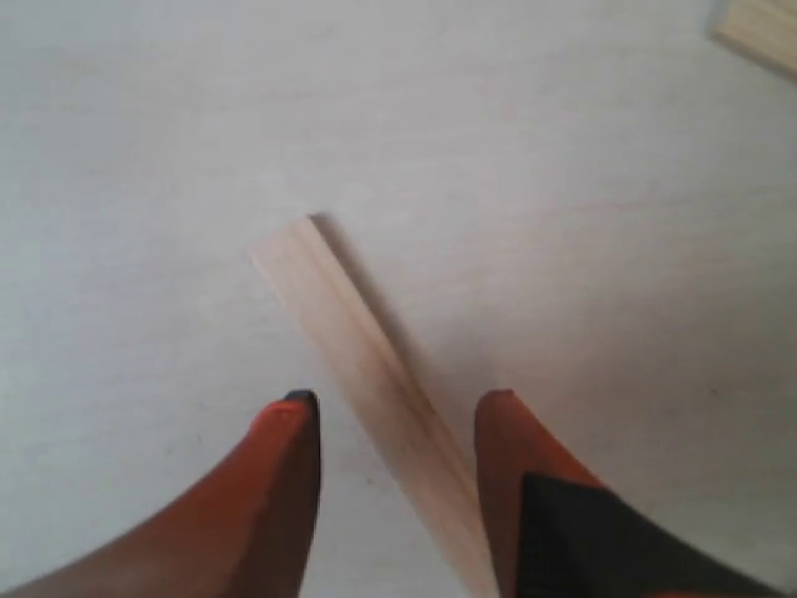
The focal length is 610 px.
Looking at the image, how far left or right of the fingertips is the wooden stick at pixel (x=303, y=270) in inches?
1.0 inches left.
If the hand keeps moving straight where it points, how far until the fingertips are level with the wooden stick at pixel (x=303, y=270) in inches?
1.9 inches.
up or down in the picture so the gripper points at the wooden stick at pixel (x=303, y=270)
Up.
